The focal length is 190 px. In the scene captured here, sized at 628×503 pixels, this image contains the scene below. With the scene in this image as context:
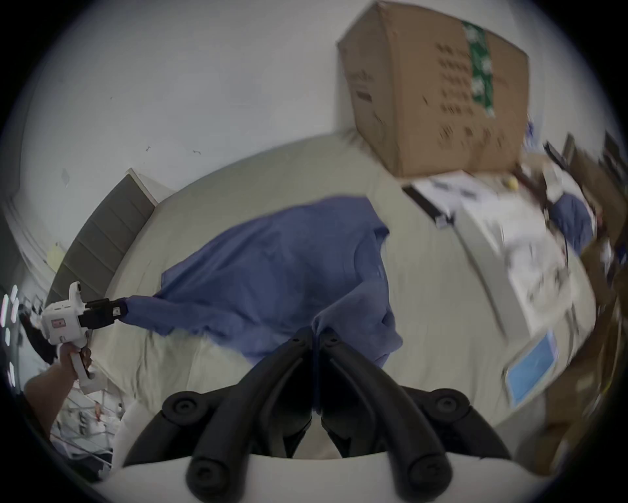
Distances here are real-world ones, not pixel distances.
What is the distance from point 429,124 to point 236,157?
3.276 feet

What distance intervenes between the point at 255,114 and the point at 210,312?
0.964 metres

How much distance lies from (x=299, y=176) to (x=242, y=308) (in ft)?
1.510

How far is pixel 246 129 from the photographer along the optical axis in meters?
0.834

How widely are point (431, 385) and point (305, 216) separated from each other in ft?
1.259

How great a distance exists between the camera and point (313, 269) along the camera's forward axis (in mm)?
317

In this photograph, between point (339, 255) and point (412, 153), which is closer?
point (339, 255)

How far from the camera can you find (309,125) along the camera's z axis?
848 mm

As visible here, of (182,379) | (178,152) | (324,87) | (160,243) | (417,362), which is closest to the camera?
(417,362)

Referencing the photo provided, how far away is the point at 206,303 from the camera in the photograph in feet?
1.126

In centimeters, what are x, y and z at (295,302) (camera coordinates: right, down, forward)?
(-2.9, 8.1, 29.0)

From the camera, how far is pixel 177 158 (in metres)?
0.888

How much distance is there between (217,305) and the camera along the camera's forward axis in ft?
1.086

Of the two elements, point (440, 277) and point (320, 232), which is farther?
point (320, 232)

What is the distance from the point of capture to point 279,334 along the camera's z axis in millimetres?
263

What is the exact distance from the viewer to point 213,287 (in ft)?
1.183

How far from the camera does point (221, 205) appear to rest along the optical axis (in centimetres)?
61.8

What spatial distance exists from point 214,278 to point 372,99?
0.673 meters

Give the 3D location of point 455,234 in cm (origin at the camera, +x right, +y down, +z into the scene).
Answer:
(28.7, -3.5, 30.7)

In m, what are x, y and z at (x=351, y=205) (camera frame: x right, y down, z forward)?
(0.084, -0.103, 0.396)

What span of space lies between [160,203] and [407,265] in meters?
1.563

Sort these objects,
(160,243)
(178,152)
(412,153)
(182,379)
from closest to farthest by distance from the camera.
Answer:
(182,379) → (412,153) → (160,243) → (178,152)

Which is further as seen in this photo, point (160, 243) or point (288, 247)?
point (160, 243)
